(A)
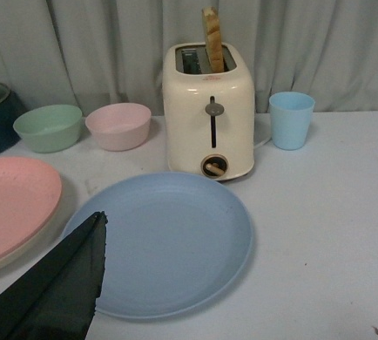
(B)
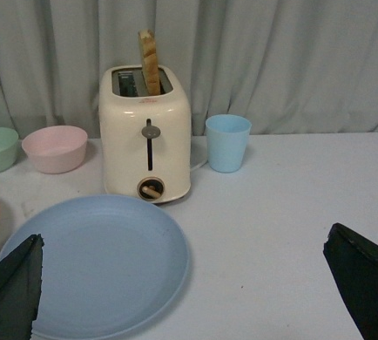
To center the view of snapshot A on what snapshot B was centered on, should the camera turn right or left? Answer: right
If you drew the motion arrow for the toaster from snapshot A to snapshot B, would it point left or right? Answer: left
